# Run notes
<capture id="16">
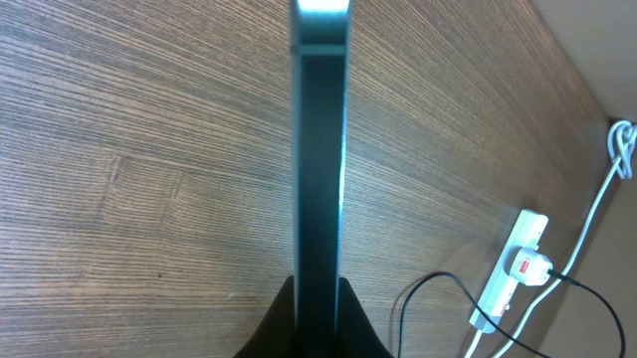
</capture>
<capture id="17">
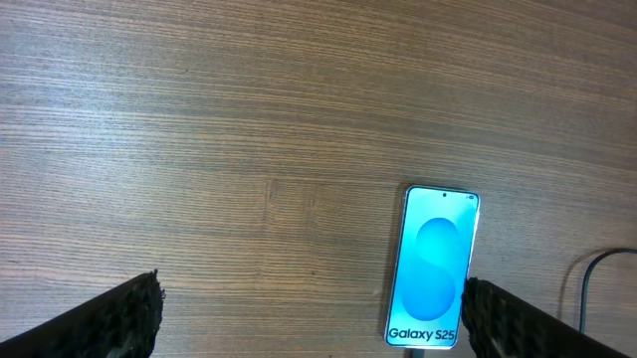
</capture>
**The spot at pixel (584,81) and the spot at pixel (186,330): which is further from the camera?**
The spot at pixel (584,81)

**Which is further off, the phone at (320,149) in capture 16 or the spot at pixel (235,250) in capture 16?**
The spot at pixel (235,250) in capture 16

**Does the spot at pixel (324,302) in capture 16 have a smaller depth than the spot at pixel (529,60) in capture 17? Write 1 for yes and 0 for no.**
1

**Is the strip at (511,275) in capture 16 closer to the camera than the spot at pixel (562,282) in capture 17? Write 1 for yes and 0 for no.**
0

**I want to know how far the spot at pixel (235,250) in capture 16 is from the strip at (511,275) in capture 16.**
43.7 centimetres

